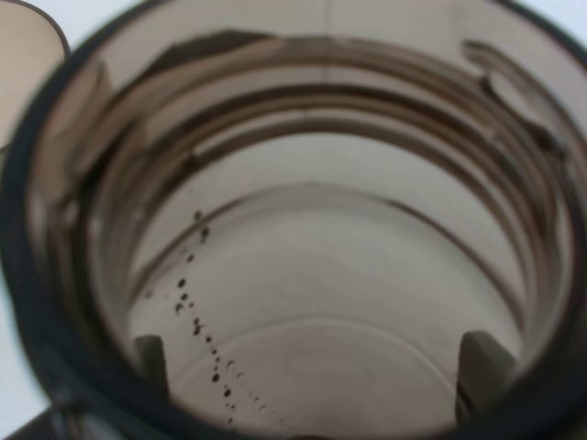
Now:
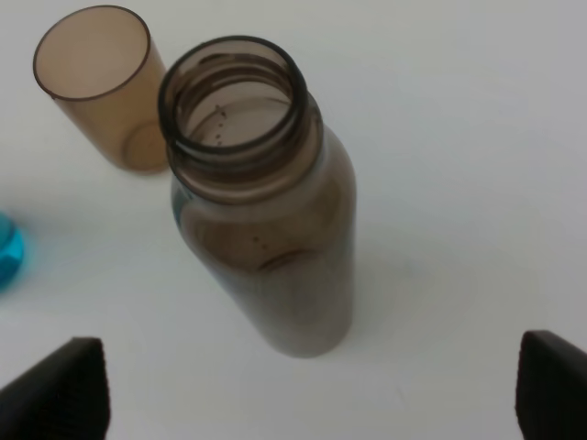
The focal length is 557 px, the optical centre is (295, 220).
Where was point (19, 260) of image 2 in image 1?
out of view
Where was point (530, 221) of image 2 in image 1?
out of view
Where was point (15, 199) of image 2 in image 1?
out of view
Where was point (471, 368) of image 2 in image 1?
out of view
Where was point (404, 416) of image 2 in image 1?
out of view
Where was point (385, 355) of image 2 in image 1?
out of view
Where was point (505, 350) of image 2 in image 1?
out of view
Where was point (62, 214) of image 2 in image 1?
out of view
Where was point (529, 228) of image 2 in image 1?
out of view
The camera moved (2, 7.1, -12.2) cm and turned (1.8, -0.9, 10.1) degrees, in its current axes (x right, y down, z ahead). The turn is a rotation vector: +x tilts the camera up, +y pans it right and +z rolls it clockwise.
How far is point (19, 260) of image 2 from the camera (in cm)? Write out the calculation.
Same point in image 1: out of view, so can't triangulate
Depth by eye ≈ 37.7 cm
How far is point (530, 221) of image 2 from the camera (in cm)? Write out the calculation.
Same point in image 1: out of view, so can't triangulate
Depth by eye ≈ 37.8 cm
